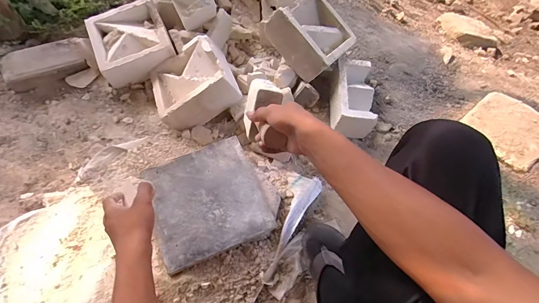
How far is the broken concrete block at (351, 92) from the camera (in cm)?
88.0
